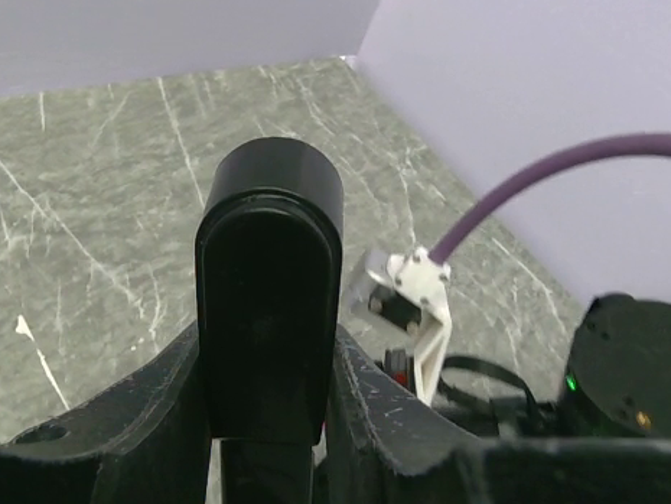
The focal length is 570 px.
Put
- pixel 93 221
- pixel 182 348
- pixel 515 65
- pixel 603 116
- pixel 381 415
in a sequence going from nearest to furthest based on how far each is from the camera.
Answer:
pixel 381 415
pixel 182 348
pixel 93 221
pixel 603 116
pixel 515 65

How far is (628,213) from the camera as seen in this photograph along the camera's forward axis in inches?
27.92

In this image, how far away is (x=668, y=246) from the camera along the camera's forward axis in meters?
0.686

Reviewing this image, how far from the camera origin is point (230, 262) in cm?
10.5

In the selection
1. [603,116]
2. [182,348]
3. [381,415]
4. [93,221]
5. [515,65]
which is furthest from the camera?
[515,65]

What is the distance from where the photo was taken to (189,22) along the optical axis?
0.692 metres

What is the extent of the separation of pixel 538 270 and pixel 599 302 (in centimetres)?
55.1

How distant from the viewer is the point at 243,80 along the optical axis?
0.782 m

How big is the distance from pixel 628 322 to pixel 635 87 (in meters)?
0.541

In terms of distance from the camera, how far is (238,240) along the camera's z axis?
0.103 m

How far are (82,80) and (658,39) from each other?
2.130ft

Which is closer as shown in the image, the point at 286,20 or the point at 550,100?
the point at 550,100

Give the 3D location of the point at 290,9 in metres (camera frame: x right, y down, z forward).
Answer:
(-0.062, -0.335, 0.782)

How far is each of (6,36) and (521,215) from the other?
0.673 metres

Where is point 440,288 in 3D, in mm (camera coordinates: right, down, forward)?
(45, 16, 247)

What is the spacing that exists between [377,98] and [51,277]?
0.572 meters

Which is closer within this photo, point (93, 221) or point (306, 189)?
point (306, 189)

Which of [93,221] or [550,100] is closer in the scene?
[93,221]

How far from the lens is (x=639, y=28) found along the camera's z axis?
645 millimetres

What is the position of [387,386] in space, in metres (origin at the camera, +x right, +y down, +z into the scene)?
(0.010, 0.025, 0.106)

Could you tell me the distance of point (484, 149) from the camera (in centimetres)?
82.7

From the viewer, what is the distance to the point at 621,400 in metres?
0.203

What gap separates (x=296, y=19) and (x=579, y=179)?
440mm
